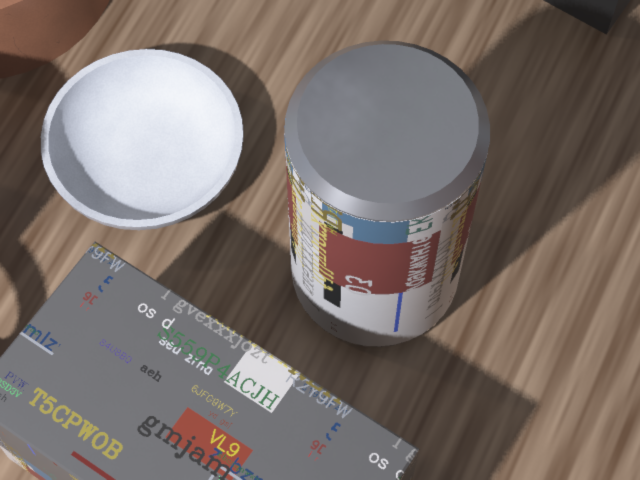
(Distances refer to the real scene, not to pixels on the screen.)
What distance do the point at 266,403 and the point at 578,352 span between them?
0.474 feet

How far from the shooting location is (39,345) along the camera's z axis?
0.464 m

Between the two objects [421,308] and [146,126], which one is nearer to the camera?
[421,308]

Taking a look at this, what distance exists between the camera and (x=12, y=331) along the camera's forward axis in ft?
1.778

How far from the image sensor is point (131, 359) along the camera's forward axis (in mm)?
461

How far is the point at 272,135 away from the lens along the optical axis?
0.578m

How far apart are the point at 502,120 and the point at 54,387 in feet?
0.747

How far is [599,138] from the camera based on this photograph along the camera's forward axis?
1.892 ft

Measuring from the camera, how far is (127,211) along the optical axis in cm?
55.7

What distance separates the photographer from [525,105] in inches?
22.97

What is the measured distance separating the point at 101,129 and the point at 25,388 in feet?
0.494

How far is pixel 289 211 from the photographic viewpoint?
485 mm

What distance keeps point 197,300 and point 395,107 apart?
0.143 metres

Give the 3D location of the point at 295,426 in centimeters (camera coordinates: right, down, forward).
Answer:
(-0.8, 6.1, 45.2)

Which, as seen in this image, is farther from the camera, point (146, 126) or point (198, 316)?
point (146, 126)

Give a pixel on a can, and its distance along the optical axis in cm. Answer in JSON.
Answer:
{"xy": [382, 188], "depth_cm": 43.1}

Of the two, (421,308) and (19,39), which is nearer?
(421,308)

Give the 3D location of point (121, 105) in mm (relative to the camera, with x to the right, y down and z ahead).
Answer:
(-83, -56, 578)
